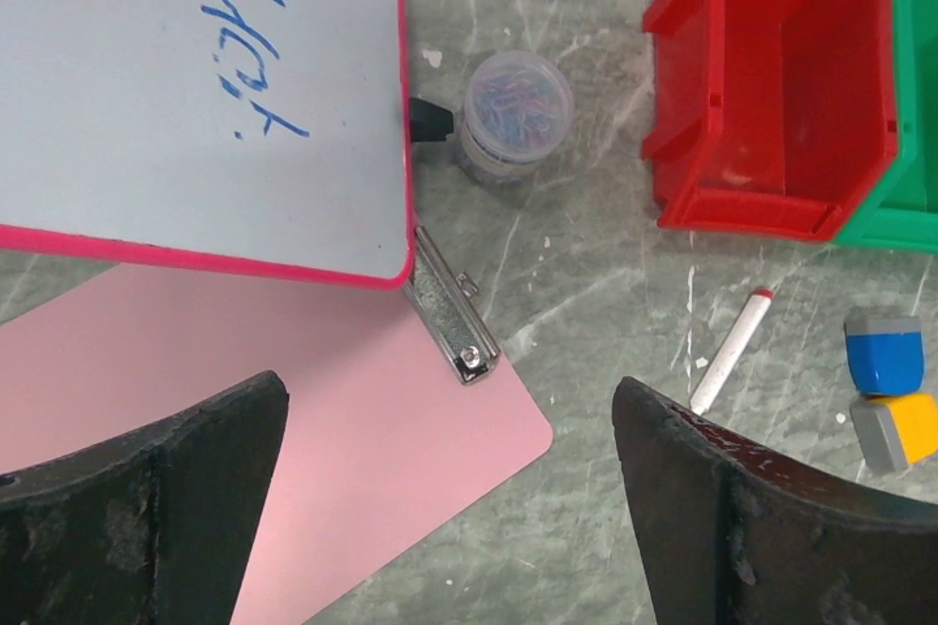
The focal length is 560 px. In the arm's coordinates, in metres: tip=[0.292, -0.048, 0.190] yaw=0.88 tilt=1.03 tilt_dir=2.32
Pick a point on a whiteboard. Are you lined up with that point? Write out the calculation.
Whiteboard: pixel (154, 117)
Where the gripper would land if lowered vertically: (392, 386)
Offset right in the image: about -0.089 m
Offset up in the image: about 0.083 m
Image right, in the arm's axes = (cos(yaw), sin(yaw)) = (cos(0.88), sin(0.88)) = (0.637, 0.771)
Image up, in the arm's axes = (-sin(yaw), cos(yaw)) = (-0.771, 0.637)
Move = offset right * image right + offset up * image up = -0.089 * (0.637, 0.771) + 0.083 * (-0.771, 0.637) = (-0.121, -0.016) m
Goal = tip + move = (0.292, -0.048) + (-0.121, -0.016) = (0.171, -0.064) m
Distance to move = sqrt((-0.121)^2 + (-0.016)^2) = 0.122 m
Lined up (within 0.02 m)? 0.122 >= 0.02, so no
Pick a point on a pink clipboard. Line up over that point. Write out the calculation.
Pink clipboard: pixel (349, 443)
Where the gripper would land if lowered vertically: (392, 386)
Offset right in the image: about -0.023 m
Offset up in the image: about -0.033 m
Image right, in the arm's axes = (cos(yaw), sin(yaw)) = (cos(0.88), sin(0.88)) = (0.637, 0.771)
Image up, in the arm's axes = (-sin(yaw), cos(yaw)) = (-0.771, 0.637)
Move = offset right * image right + offset up * image up = -0.023 * (0.637, 0.771) + (-0.033) * (-0.771, 0.637) = (0.011, -0.039) m
Goal = tip + move = (0.292, -0.048) + (0.011, -0.039) = (0.303, -0.087) m
Distance to move = sqrt(0.011^2 + (-0.039)^2) = 0.041 m
Already lined up (within 0.02 m)? 0.041 >= 0.02, so no
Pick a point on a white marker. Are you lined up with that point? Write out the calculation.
White marker: pixel (734, 349)
Where the gripper would land if lowered vertically: (392, 386)
Offset right in the image: about 0.219 m
Offset up in the image: about 0.025 m
Image right, in the arm's axes = (cos(yaw), sin(yaw)) = (cos(0.88), sin(0.88)) = (0.637, 0.771)
Image up, in the arm's axes = (-sin(yaw), cos(yaw)) = (-0.771, 0.637)
Move = offset right * image right + offset up * image up = 0.219 * (0.637, 0.771) + 0.025 * (-0.771, 0.637) = (0.120, 0.185) m
Goal = tip + move = (0.292, -0.048) + (0.120, 0.185) = (0.412, 0.137) m
Distance to move = sqrt(0.120^2 + 0.185^2) = 0.221 m
Lined up (within 0.02 m)? 0.221 >= 0.02, so no
